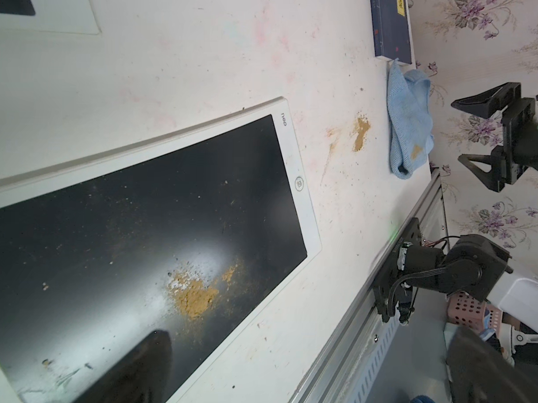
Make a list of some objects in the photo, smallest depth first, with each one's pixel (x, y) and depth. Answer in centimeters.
1. brown powder pile: [191, 297]; 20.7 cm
2. brown powder pile: [361, 125]; 42.0 cm
3. blue cloth: [411, 122]; 50.3 cm

